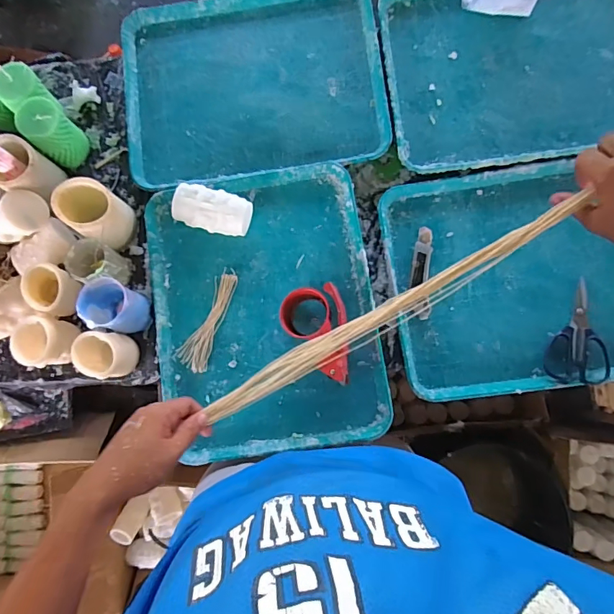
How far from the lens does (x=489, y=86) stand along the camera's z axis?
29.04 inches

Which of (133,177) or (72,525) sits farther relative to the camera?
(133,177)

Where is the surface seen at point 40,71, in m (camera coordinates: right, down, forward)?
(-0.486, -0.429, 0.769)

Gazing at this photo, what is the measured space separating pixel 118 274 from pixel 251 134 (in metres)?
0.323

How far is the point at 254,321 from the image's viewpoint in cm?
69.7

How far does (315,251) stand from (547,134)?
1.364 ft

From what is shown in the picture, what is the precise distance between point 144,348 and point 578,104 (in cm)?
80.4

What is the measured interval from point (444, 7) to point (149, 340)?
0.749 m

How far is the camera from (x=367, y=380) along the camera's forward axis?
0.674m

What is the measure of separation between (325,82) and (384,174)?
190 mm

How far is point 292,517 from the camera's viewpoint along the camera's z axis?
0.356 m

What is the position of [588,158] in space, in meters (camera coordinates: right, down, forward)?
(0.307, -0.163, 0.494)

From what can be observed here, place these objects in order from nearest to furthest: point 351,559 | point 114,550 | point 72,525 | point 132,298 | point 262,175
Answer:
1. point 351,559
2. point 72,525
3. point 132,298
4. point 262,175
5. point 114,550

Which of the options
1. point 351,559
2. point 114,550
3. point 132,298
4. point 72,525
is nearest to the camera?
point 351,559

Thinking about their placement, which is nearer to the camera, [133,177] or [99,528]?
[99,528]

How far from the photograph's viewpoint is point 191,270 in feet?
2.341

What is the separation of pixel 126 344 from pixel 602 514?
1274mm

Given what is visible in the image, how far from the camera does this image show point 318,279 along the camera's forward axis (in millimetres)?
704

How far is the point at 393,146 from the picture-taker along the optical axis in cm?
72.0

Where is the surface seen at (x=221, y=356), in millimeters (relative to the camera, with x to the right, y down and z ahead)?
(-136, 78, 689)

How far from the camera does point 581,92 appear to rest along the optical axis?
0.728 m

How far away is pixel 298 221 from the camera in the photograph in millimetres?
715

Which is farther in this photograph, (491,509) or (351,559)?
(491,509)
